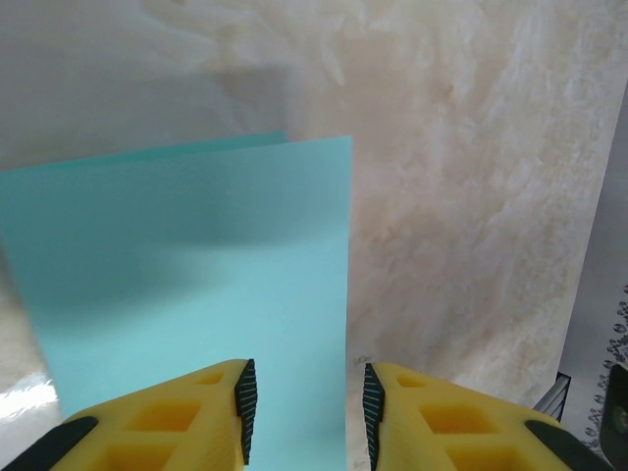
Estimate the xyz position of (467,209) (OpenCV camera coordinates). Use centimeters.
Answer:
(10.6, -1.9, 25.5)

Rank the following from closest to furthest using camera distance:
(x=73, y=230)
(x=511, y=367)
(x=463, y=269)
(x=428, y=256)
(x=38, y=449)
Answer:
(x=38, y=449), (x=73, y=230), (x=428, y=256), (x=463, y=269), (x=511, y=367)

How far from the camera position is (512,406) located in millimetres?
69

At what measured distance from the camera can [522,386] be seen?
0.442 meters

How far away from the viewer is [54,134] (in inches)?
3.90

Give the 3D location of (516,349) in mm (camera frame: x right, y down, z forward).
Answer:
(217, 115, 397)

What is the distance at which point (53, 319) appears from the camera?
10.7 cm

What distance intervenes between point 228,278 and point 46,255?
52 millimetres

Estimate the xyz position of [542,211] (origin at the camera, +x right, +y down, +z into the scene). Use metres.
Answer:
(0.216, -0.025, 0.353)

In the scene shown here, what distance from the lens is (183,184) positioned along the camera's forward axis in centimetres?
11.1

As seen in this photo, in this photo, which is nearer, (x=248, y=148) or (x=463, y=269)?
(x=248, y=148)

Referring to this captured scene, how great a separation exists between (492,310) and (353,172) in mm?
222

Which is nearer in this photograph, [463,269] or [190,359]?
[190,359]

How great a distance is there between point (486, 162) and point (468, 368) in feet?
0.566

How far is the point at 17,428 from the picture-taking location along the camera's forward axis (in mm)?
109

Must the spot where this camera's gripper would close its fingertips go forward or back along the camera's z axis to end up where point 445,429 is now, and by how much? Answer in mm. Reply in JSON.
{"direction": "back", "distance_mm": 21}

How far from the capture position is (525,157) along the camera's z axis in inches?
11.83

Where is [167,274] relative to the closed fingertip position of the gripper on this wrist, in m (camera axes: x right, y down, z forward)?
(-0.043, -0.024, 0.022)

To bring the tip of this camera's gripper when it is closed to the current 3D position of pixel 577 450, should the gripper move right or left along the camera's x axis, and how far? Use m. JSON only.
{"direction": "right", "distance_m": 0.039}

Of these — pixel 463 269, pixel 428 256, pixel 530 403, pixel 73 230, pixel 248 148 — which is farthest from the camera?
pixel 530 403

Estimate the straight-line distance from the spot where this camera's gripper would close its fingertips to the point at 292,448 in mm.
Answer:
104

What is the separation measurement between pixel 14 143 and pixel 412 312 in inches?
8.28

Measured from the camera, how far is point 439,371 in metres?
0.284

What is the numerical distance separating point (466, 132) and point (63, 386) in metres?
0.233

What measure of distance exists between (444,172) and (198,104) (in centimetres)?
15.6

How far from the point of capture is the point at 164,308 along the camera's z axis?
119 millimetres

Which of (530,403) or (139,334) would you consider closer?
(139,334)
